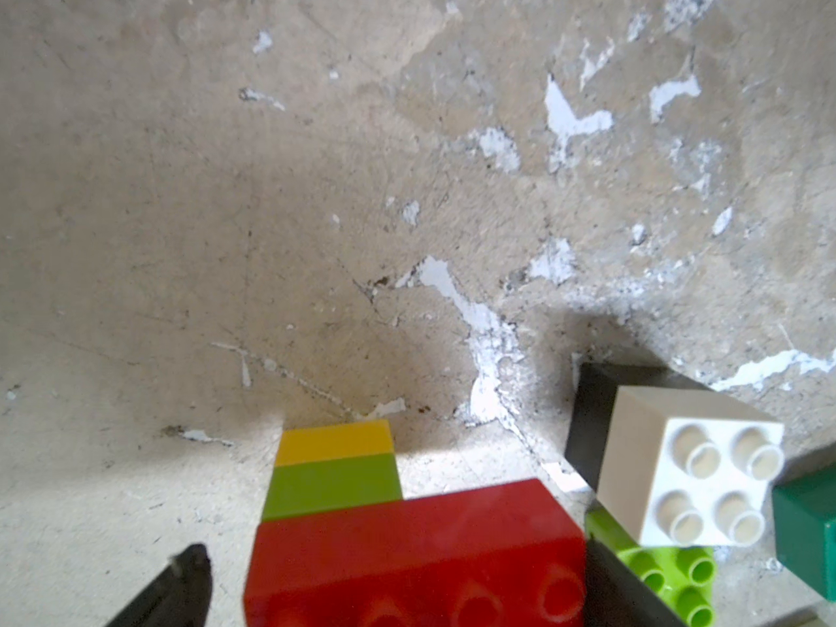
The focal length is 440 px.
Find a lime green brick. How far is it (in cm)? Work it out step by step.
Position in the image: (311, 487)
Edges: (267, 493), (397, 475)
Apparent size = √((397 - 267)² + (493 - 475)²) = 131 px
Real size ≈ 3.0 cm
Depth = focal length × real size / apparent size = 440 × 3.0 / 131 = 10.1 cm
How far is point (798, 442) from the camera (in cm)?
15.6
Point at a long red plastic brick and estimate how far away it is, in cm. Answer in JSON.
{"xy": [412, 604], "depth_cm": 7.6}
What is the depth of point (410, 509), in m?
0.091
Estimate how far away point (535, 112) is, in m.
0.121
